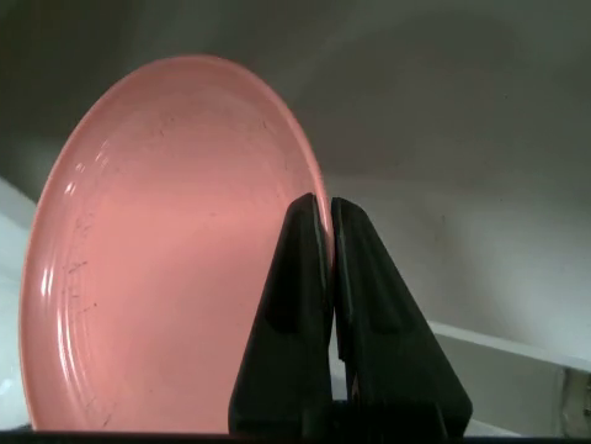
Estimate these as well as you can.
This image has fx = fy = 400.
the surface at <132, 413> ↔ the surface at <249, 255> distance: 3.5 in
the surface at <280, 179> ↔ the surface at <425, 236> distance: 5.2 in
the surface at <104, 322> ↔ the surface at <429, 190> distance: 8.0 in
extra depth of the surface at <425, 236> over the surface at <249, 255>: 3.4 in
